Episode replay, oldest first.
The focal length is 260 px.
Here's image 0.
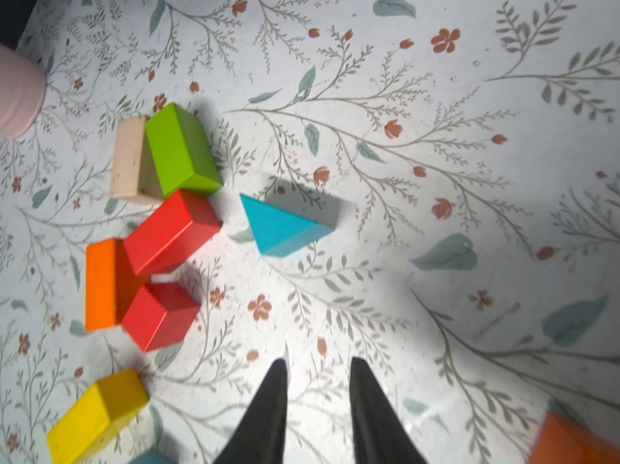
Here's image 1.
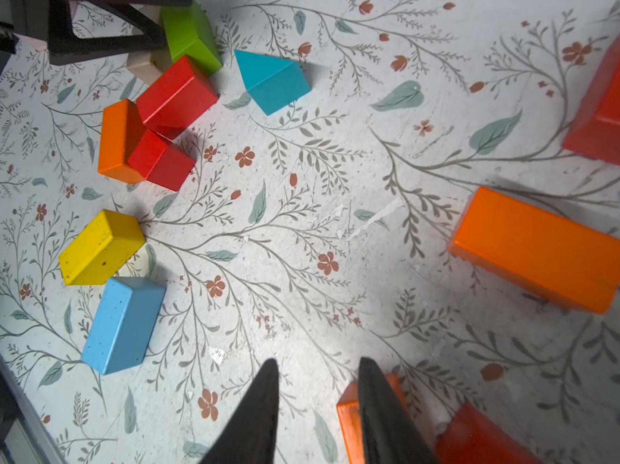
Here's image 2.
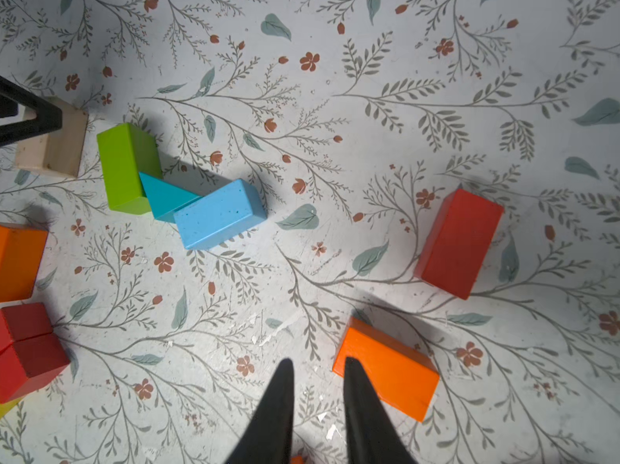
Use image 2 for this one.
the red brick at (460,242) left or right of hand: right
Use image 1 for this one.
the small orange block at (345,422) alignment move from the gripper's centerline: 1.1 cm to the right / 4.6 cm down
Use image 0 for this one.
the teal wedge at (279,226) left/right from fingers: 2.5 cm to the left
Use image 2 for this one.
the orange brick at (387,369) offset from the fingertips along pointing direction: 4.5 cm
